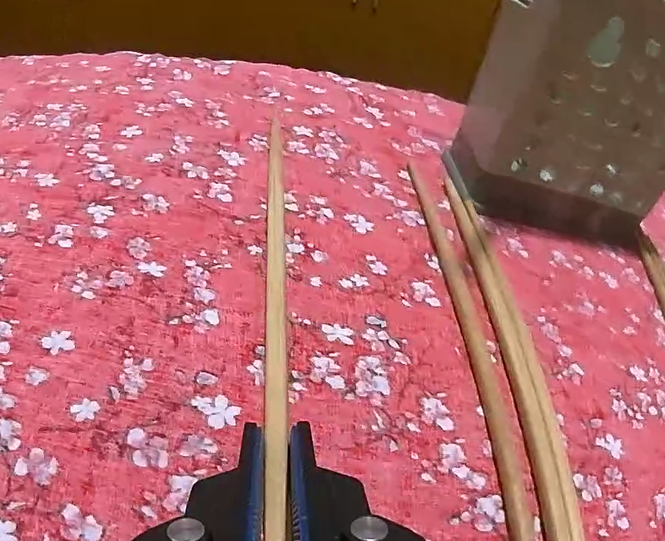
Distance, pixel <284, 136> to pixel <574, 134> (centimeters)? Around 15.0 centimeters
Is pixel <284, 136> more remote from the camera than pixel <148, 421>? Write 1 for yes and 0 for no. 1
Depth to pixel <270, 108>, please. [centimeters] Around 26.4 centimeters
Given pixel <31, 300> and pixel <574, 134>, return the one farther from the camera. Pixel <574, 134>
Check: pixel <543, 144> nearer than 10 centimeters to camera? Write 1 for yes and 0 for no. 0
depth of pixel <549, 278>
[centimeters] Around 21.5 centimeters
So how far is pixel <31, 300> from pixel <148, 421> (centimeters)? Around 6.5 centimeters
